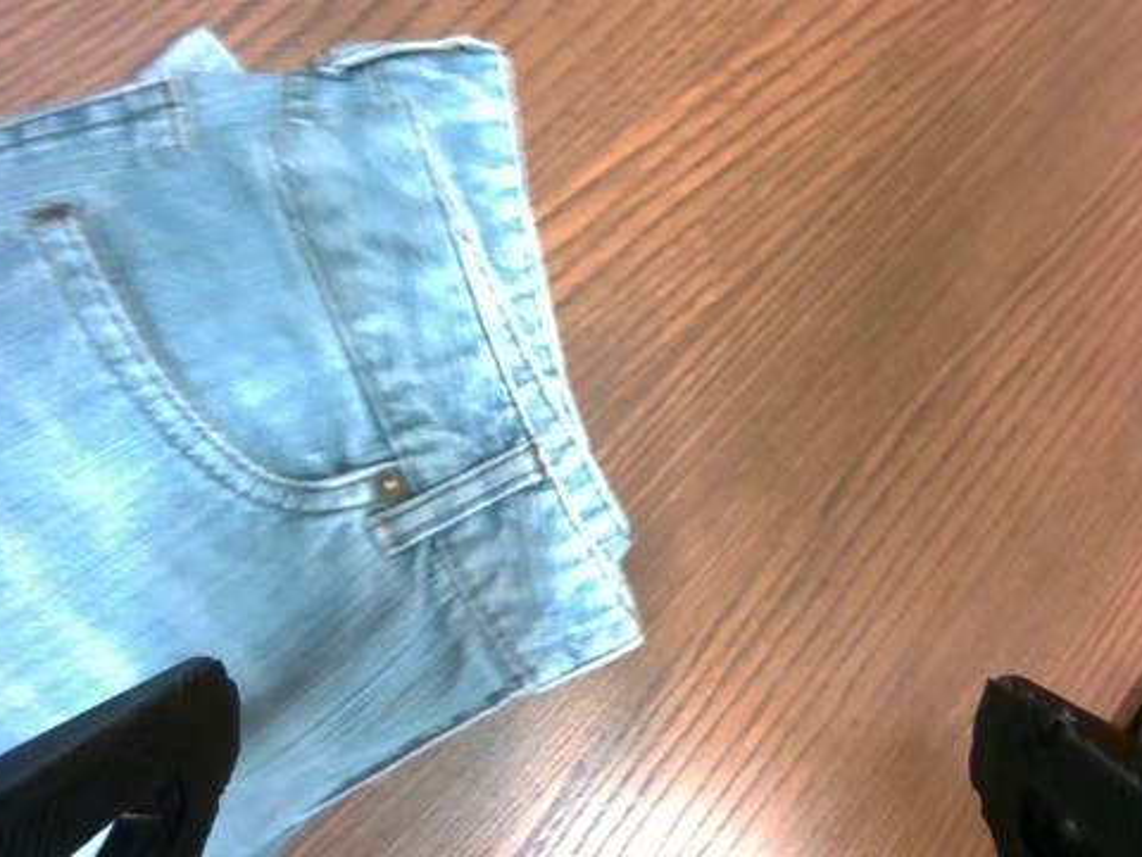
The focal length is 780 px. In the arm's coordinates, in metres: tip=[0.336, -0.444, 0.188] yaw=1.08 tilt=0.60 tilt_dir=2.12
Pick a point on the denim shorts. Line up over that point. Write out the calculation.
Denim shorts: at (220, 443)
Spot straight below the gripper: (456, 570)
Error right in the picture ≈ -0.062 m
Error up in the picture ≈ 0.035 m
Picture right, in the arm's axes = (cos(yaw), sin(yaw)) = (cos(1.08), sin(1.08)) = (0.471, 0.882)
Picture up, in the arm's axes = (-sin(yaw), cos(yaw)) = (-0.882, 0.471)
Move = error right · picture right + error up · picture up = -0.062 · (0.471, 0.882) + 0.035 · (-0.882, 0.471) = (-0.060, -0.038) m
Goal = tip + move = (0.336, -0.444) + (-0.060, -0.038) = (0.276, -0.482) m
Length of the move = √((-0.060)² + (-0.038)²) = 0.071 m
Already lined up (within 0.02 m)? 0.071 ≥ 0.02, so no
